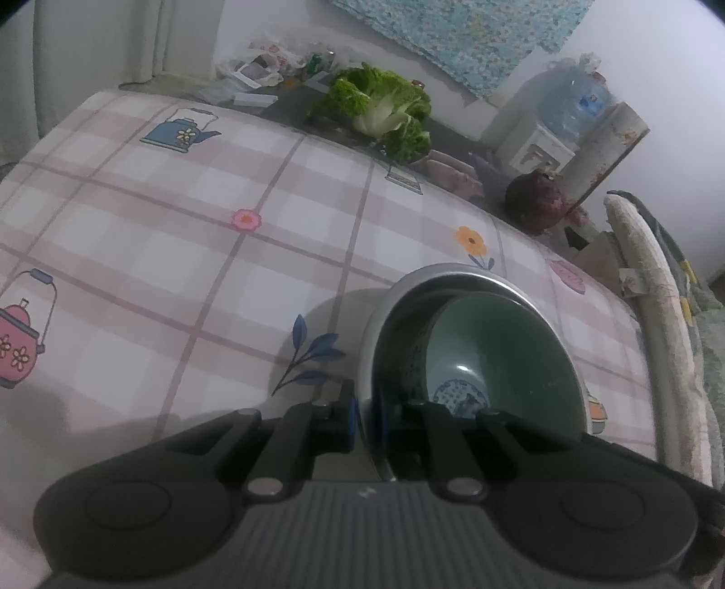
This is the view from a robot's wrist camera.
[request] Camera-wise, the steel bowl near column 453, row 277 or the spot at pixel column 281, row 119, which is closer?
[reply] the steel bowl near column 453, row 277
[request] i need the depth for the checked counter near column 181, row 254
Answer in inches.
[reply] 7.3 in
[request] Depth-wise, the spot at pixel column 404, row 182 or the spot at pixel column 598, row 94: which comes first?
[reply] the spot at pixel column 404, row 182
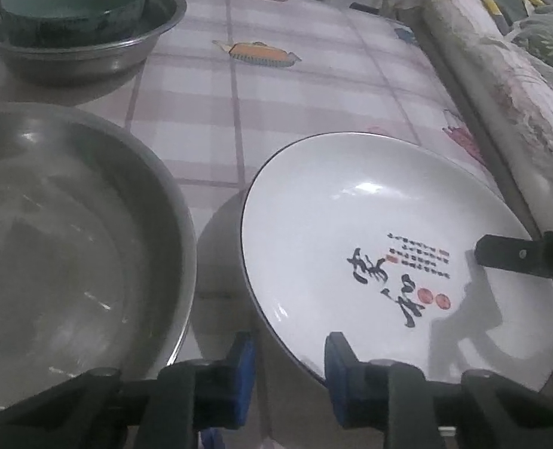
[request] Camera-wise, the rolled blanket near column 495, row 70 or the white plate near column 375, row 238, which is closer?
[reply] the white plate
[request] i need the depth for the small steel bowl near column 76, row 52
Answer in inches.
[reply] 9.8 in
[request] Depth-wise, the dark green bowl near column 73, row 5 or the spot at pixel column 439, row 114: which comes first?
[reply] the dark green bowl near column 73, row 5
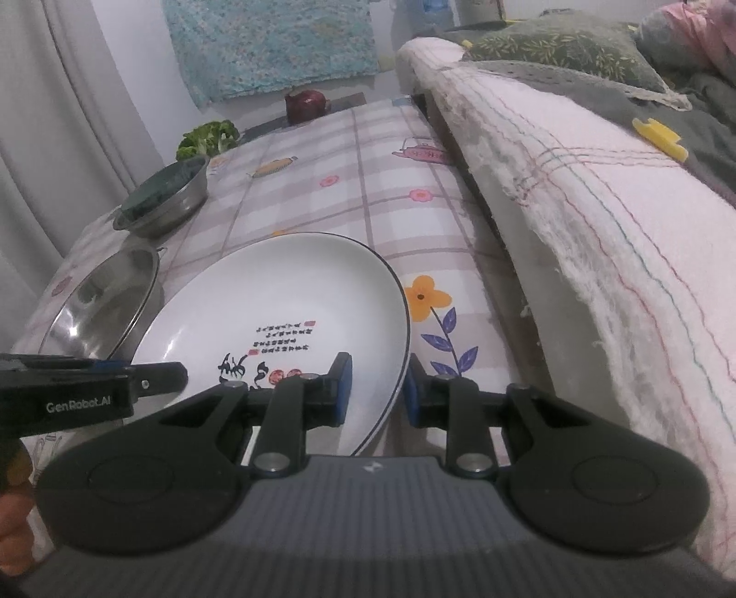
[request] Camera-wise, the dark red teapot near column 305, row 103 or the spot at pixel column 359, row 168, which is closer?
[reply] the spot at pixel column 359, row 168
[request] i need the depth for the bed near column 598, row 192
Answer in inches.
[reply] 5.9 in
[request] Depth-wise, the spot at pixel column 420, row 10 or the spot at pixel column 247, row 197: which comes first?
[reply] the spot at pixel column 247, row 197
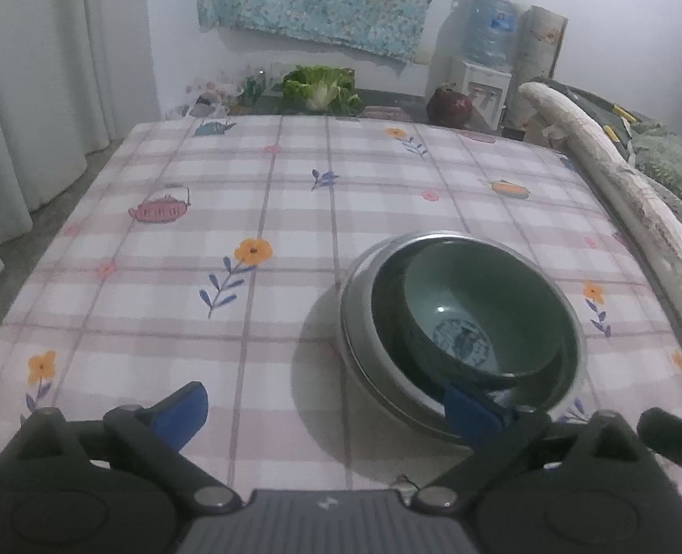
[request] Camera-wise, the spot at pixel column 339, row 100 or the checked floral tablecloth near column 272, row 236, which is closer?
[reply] the checked floral tablecloth near column 272, row 236
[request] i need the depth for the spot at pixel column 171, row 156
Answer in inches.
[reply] 18.8 in
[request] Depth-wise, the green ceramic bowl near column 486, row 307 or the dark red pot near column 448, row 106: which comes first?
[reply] the green ceramic bowl
